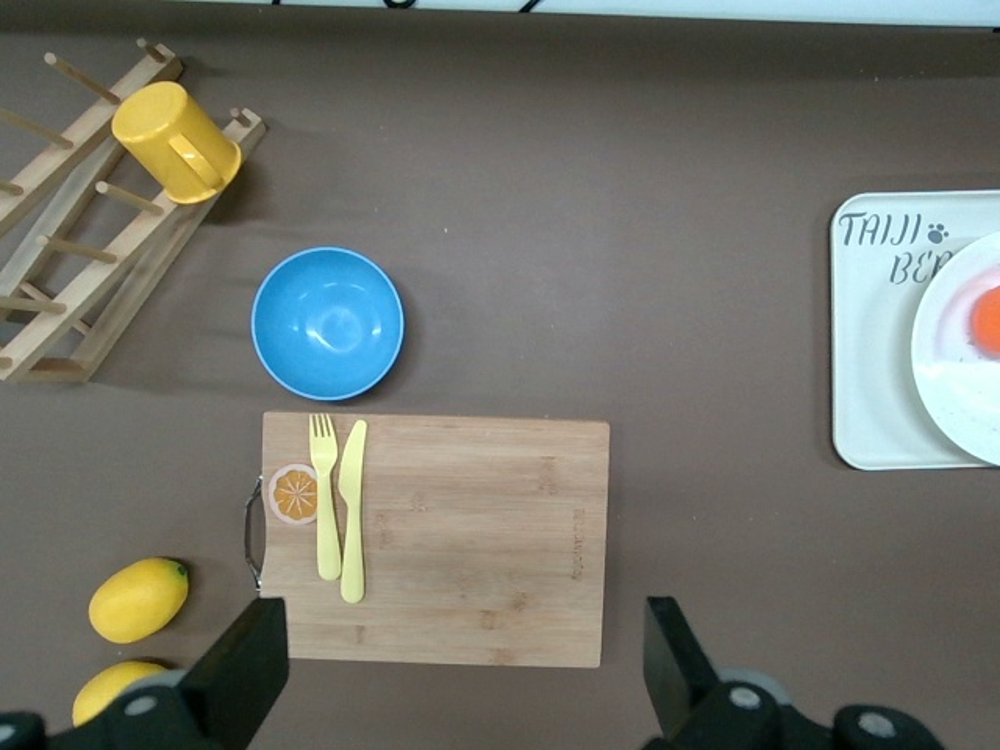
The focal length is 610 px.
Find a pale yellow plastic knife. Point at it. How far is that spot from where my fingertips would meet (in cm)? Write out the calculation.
Where the fingertips would meet: at (467, 610), depth ≈ 16.4 cm
Pale yellow plastic knife: at (352, 582), depth ≈ 57.6 cm
Ahead = object depth - fingertip depth = 57.6 - 16.4 = 41.2 cm
Right of the fingertips ≈ -13.5 cm
Down from the fingertips ≈ 12.9 cm
Total distance = √(ahead² + right² + down²) = √(41.2² + (-13.5)² + 12.9²) = 45.2 cm
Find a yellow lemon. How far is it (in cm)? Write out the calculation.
Position in the image: (144, 594)
Edges: (125, 569), (155, 629)
Size in the image = √((155 - 125)² + (629 - 569)²) = 67 px
True size ≈ 6.2 cm
Distance = focal length × true size / size in the image = 610 × 6.2 / 67 = 56.4 cm
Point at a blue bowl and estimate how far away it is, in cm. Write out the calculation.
Position in the image: (328, 308)
Edges: (328, 247), (328, 399)
Size in the image = 399 - 247 = 152 px
True size ≈ 13.6 cm
Distance = focal length × true size / size in the image = 610 × 13.6 / 152 = 54.6 cm
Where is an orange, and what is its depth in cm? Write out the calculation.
Position in the image: (292, 483)
Edges: (292, 464), (292, 524)
Size in the image = 524 - 464 = 60 px
True size ≈ 5.7 cm
Distance = focal length × true size / size in the image = 610 × 5.7 / 60 = 58.0 cm
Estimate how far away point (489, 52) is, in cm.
58.3
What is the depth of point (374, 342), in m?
0.572
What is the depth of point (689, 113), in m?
0.584
